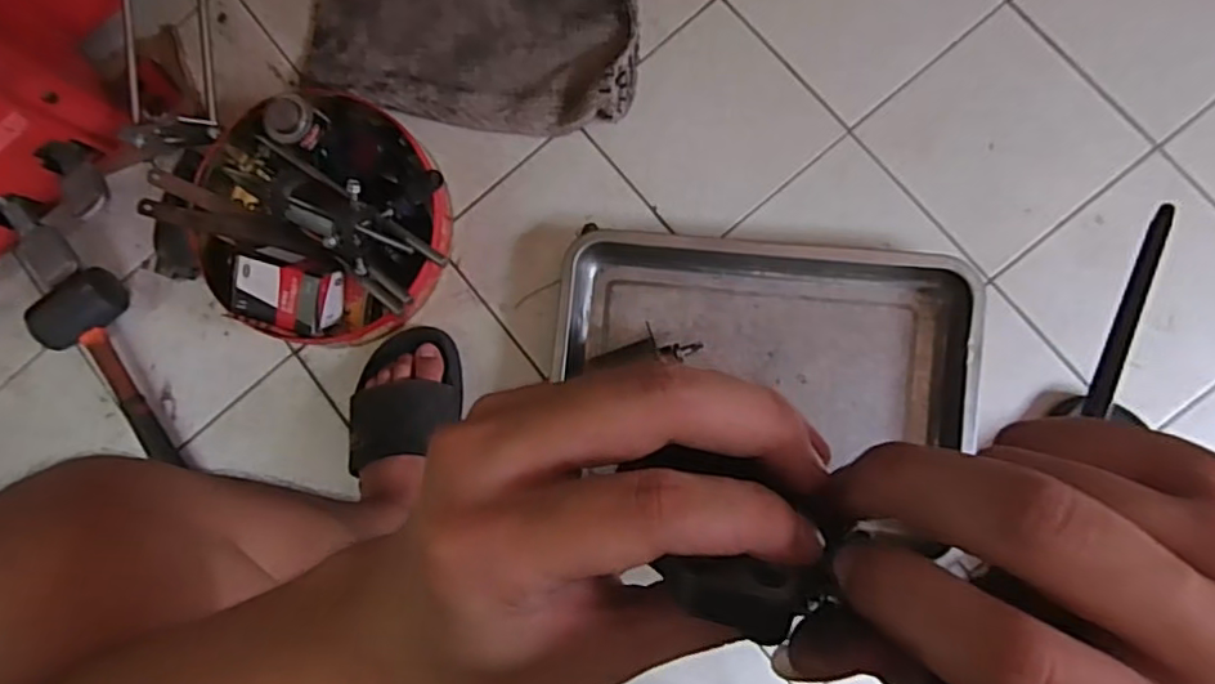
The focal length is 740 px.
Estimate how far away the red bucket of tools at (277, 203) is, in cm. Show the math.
Opposite edges: (233, 122), (405, 325)
Actual size ≈ 27.3 cm
Size in the image = sqrt((405 - 233)^2 + (325 - 122)^2) = 266 px
Distance = focal length * actual size / size in the image = 740 * 27.3 / 266 = 75.9 cm
